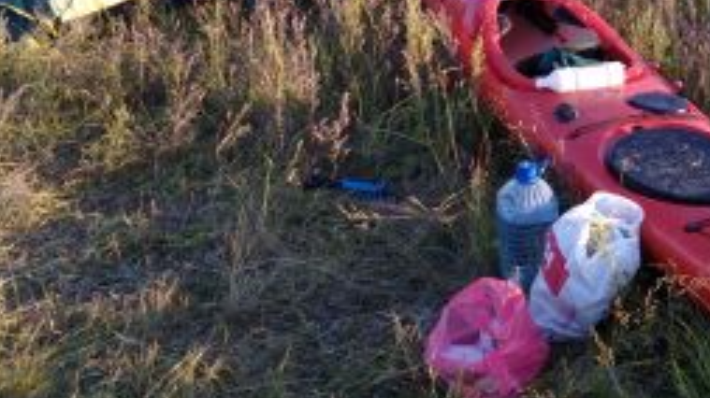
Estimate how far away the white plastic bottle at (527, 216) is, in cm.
319.5
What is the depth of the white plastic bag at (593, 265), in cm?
292.4
